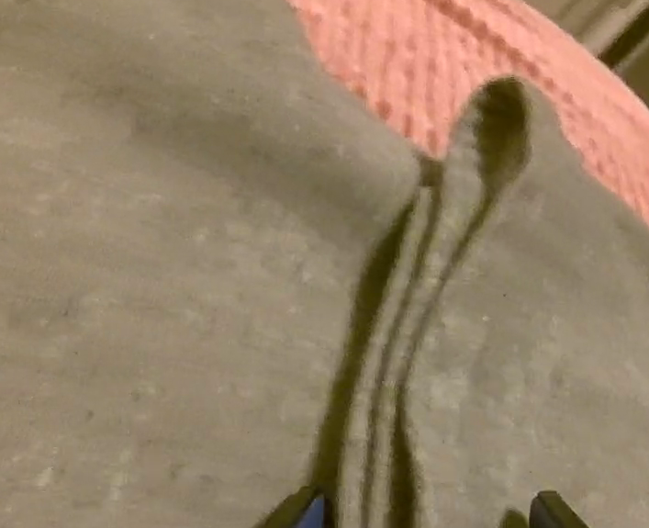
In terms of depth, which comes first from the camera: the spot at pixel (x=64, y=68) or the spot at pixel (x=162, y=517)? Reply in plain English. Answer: When the spot at pixel (x=64, y=68) and the spot at pixel (x=162, y=517) are compared by distance to the camera, the closer is the spot at pixel (x=162, y=517).
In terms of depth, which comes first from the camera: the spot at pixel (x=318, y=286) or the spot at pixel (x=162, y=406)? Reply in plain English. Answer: When the spot at pixel (x=318, y=286) and the spot at pixel (x=162, y=406) are compared by distance to the camera, the closer is the spot at pixel (x=162, y=406).
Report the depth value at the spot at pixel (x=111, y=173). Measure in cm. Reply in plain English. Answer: The camera sees the spot at pixel (x=111, y=173) at a depth of 16.5 centimetres.
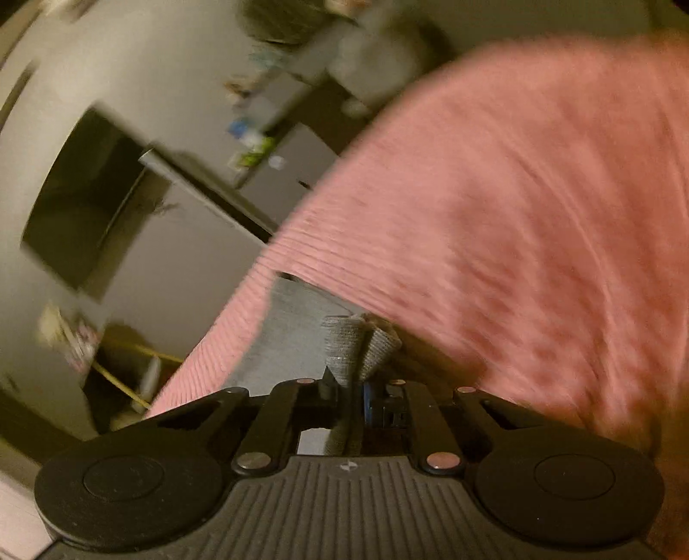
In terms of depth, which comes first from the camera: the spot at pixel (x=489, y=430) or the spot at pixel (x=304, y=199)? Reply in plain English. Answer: When the spot at pixel (x=489, y=430) and the spot at pixel (x=304, y=199) are compared by distance to the camera, the closer is the spot at pixel (x=489, y=430).
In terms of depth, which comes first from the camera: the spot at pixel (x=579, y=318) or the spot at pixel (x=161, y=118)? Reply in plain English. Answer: When the spot at pixel (x=579, y=318) and the spot at pixel (x=161, y=118) are compared by distance to the camera, the closer is the spot at pixel (x=579, y=318).
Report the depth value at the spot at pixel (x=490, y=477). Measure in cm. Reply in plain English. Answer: The camera sees the spot at pixel (x=490, y=477) at a depth of 5.0 centimetres.
